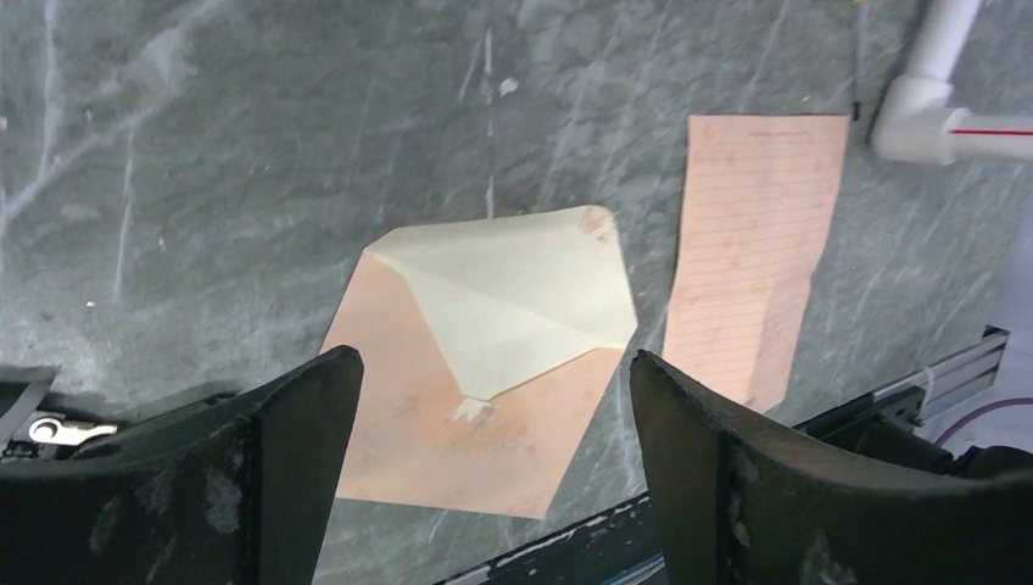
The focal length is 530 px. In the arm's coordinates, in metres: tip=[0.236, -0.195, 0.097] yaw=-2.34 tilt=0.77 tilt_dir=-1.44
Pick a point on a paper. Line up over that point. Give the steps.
Paper: at (485, 317)
Going straight down, the gripper lands at: (394, 280)
Offset right in the image: about 0.042 m
Offset up in the image: about -0.023 m
Image right, in the arm's axes = (cos(yaw), sin(yaw)) = (cos(-2.34), sin(-2.34)) = (-0.696, -0.718)
Image up, in the arm's axes = (-sin(yaw), cos(yaw)) = (0.718, -0.696)
Move = offset right * image right + offset up * image up = 0.042 * (-0.696, -0.718) + (-0.023) * (0.718, -0.696) = (-0.046, -0.014) m
New position = tip + move = (0.236, -0.195) + (-0.046, -0.014) = (0.190, -0.209) m
Distance to move = sqrt((-0.046)^2 + (-0.014)^2) = 0.048 m
Lined up before moving (within 0.02 m)? 0.048 >= 0.02, so no
